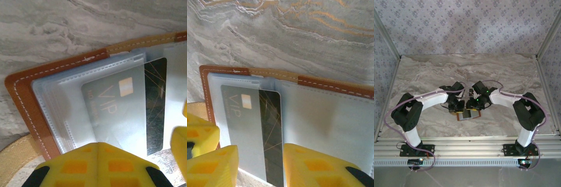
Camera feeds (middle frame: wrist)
Q: What is the current distance between the fingertips and the card holder at x=329, y=117 (mm)? Tell me briefly.
A: About 48 mm from the card holder at x=329, y=117.
Q: How far the fingers are from the credit cards at x=251, y=133 (mm)? Tell me briefly.
A: approx 38 mm
